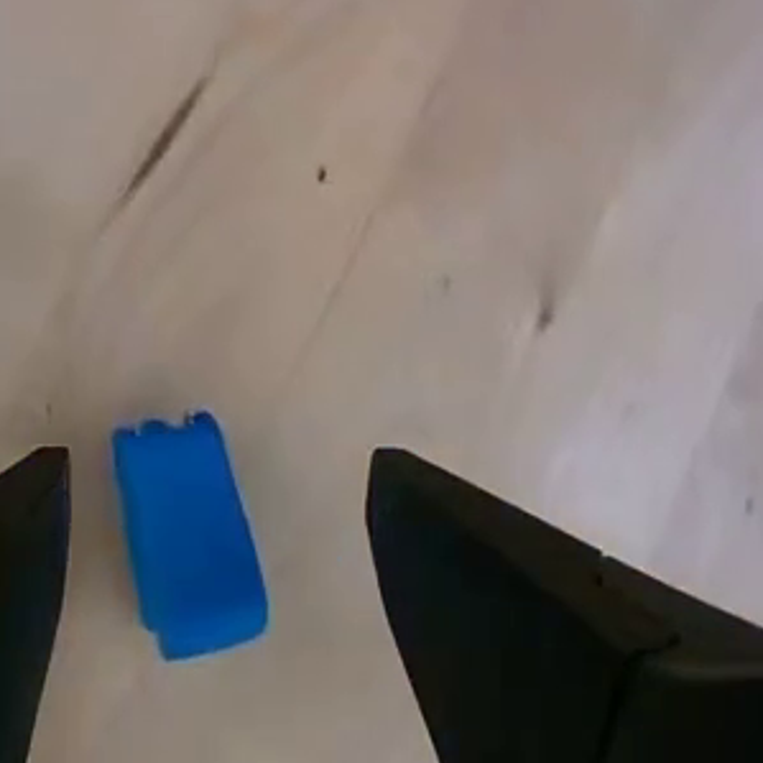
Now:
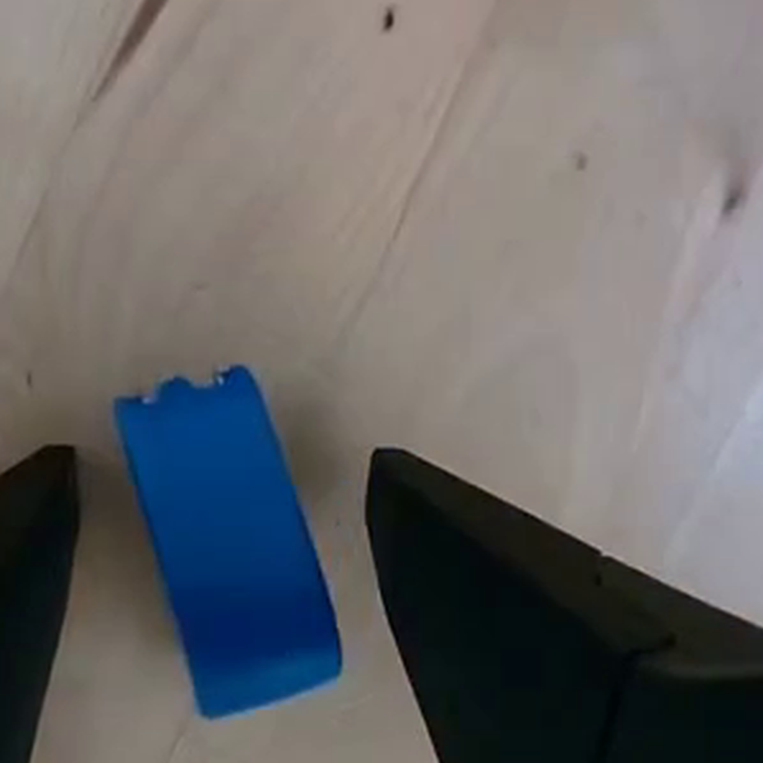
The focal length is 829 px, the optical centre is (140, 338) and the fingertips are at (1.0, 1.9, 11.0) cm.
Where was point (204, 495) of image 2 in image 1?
[167, 497]
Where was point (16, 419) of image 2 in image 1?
[39, 437]
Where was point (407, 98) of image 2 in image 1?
[331, 230]
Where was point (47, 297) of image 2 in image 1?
[66, 351]
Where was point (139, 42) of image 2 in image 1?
[148, 174]
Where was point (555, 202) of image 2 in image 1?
[427, 311]
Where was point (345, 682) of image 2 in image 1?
[272, 633]
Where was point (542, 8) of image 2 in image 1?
[425, 177]
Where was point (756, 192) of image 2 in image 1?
[560, 315]
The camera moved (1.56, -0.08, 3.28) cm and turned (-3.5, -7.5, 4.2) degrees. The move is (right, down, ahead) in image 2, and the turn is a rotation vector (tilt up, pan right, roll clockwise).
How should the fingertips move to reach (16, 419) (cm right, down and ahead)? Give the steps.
Same point in image 1: (39, 437)
Lens distortion: small
With the camera's turn undone = (39, 437) rotated by (3.5, 7.5, -4.2) degrees = (154, 389)
Shift in x = 154 - 16 = 138 px
Pixels from centre = 154 - 140 = 14 px
Depth = (focal length * move right - pixels from centre * move ahead) / shift = (829 * 1.56 - 14 * 3.28) / 138 = (1293.24 - 45.92) / 138 = 1247.32 / 138 = 9.0 cm
Right of the camera = (x - centre x) * depth / focal length = (16 - 140) * 9.0 / 829 = -1.3 cm
Down from the camera = (y - centre y) * depth / focal length = (419 - 338) * 9.0 / 829 = 0.9 cm
From the fingertips = (right, down, depth) - fingertips = (-1.3, 0.9, 9.0) - (1.0, 1.9, 11.0) = (-2.3, -1.0, -2.0) cm
Between the fingers? maybe
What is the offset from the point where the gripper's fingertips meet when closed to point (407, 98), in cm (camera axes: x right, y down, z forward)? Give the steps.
Same point in image 1: (331, 230)
Lens distortion: small
With the camera's turn undone = (331, 230) rotated by (3.5, 7.5, -4.2) degrees = (441, 154)
Shift in y = 154 - 98 = 56 px
Pixels from centre = 154 - 338 = -184 px
Depth = (focal length * move down - pixels from centre * move ahead) / shift = (829 * (-0.08) - (-184) * 3.28) / 56 = (-66.32 - (-603.52)) / 56 = 537.2 / 56 = 9.6 cm
Right of the camera = (x - centre x) * depth / focal length = (407 - 140) * 9.6 / 829 = 3.1 cm
Down from the camera = (y - centre y) * depth / focal length = (98 - 338) * 9.6 / 829 = -2.8 cm
From the fingertips = (right, down, depth) - fingertips = (3.1, -2.8, 9.6) - (1.0, 1.9, 11.0) = (2.1, -4.7, -1.4) cm
Between the fingers? no
